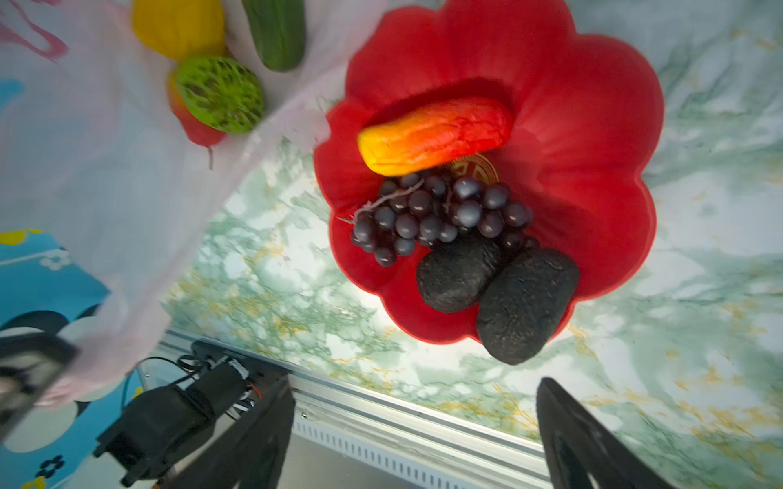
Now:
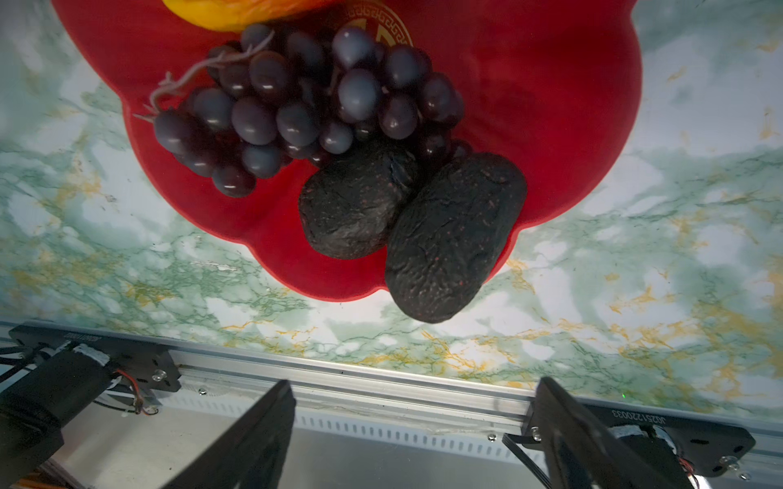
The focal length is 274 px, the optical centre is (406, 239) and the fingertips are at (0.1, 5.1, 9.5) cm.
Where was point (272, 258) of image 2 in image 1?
[394, 307]
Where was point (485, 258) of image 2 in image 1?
[549, 319]
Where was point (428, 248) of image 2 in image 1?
[509, 308]
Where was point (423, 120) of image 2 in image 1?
[505, 225]
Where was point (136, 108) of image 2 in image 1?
[338, 213]
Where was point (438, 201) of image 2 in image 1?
[516, 278]
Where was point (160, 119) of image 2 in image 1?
[358, 223]
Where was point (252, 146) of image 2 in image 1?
[402, 238]
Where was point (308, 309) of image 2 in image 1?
[401, 352]
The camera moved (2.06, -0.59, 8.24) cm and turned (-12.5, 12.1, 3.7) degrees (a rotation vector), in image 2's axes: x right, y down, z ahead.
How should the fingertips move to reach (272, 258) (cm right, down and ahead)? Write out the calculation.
In image 1: (394, 307)
Lens distortion: small
With the camera's turn undone = (394, 307) rotated by (12.5, -12.1, -3.7) degrees = (338, 249)
Shift in x = 338 - 272 = 66 px
Pixels from centre = 338 - 406 = -68 px
Depth = (focal length · move right - pixels from centre · move ahead) / shift = (274 · 2.06 - (-68) · 8.24) / 66 = (564.44 - (-560.32)) / 66 = 1124.76 / 66 = 17.0 cm
Right of the camera = (x - centre x) · depth / focal length = (272 - 406) · 17.0 / 274 = -8.3 cm
Down from the camera = (y - centre y) · depth / focal length = (258 - 239) · 17.0 / 274 = 1.2 cm
Offset = (right, down, depth) - fingertips = (-8.3, 1.2, 17.0) - (0.1, 5.1, 9.5) = (-8.4, -3.9, 7.5) cm
Between the fingers? no
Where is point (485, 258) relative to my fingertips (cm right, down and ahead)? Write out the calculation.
In image 1: (549, 319)
Lens distortion: small, but non-square pixels can throw off triangulation
Estimated depth ≈ 12.1 cm
Right of the camera = (x - centre x) · depth / focal length = (485 - 406) · 12.1 / 274 = 3.5 cm
Down from the camera = (y - centre y) · depth / focal length = (258 - 239) · 12.1 / 274 = 0.8 cm
Offset = (right, down, depth) - fingertips = (3.5, 0.8, 12.1) - (0.1, 5.1, 9.5) = (3.4, -4.3, 2.6) cm
Between the fingers? no
